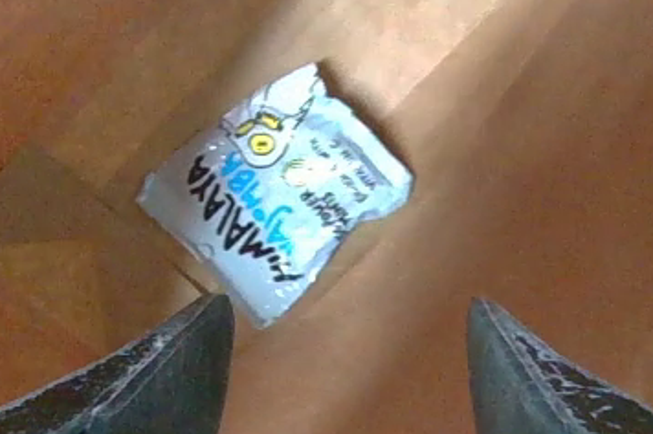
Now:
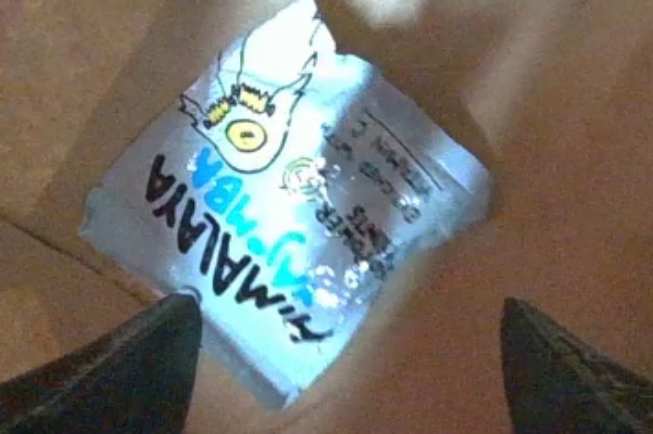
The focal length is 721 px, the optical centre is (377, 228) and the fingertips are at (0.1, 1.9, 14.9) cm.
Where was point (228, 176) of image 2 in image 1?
[245, 170]
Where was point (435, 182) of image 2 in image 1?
[378, 179]
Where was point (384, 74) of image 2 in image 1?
[353, 112]
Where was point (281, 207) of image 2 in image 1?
[279, 190]
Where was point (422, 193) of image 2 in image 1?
[370, 185]
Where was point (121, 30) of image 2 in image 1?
[191, 72]
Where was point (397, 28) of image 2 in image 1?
[363, 87]
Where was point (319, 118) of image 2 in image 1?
[310, 136]
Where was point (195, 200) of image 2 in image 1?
[220, 185]
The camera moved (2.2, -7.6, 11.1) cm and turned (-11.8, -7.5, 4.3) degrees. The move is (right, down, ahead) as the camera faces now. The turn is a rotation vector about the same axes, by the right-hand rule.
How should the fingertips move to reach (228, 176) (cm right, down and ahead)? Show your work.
In image 1: (245, 170)
Lens distortion: small
With the camera's turn undone = (245, 170) rotated by (11.8, 7.5, -4.3) degrees = (328, 25)
Disparity in y = 25 - 176 = -151 px
Pixels from centre = 25 - 228 = -203 px
Depth = (focal length · move down - pixels from centre · move ahead) / disparity = (721 · (-7.6) - (-203) · 11.1) / (-151) = (-5479.6 - (-2253.3)) / (-151) = -3226.3 / (-151) = 21.4 cm
Right of the camera = (x - centre x) · depth / focal length = (228 - 377) · 21.4 / 721 = -4.4 cm
Down from the camera = (y - centre y) · depth / focal length = (176 - 228) · 21.4 / 721 = -1.5 cm
Offset = (right, down, depth) - fingertips = (-4.4, -1.5, 21.4) - (0.1, 1.9, 14.9) = (-4.5, -3.4, 6.5) cm
Between the fingers? no
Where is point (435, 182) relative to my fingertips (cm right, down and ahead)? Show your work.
In image 1: (378, 179)
Lens distortion: small
With the camera's turn undone = (378, 179) rotated by (11.8, 7.5, -4.3) degrees = (465, 21)
Disparity in y = 21 - 182 = -161 px
Pixels from centre = 21 - 228 = -207 px
Depth = (focal length · move down - pixels from centre · move ahead) / disparity = (721 · (-7.6) - (-207) · 11.1) / (-161) = (-5479.6 - (-2297.7)) / (-161) = -3181.9 / (-161) = 19.8 cm
Right of the camera = (x - centre x) · depth / focal length = (435 - 377) · 19.8 / 721 = 1.6 cm
Down from the camera = (y - centre y) · depth / focal length = (182 - 228) · 19.8 / 721 = -1.3 cm
Offset = (right, down, depth) - fingertips = (1.6, -1.3, 19.8) - (0.1, 1.9, 14.9) = (1.5, -3.2, 4.9) cm
Between the fingers? no
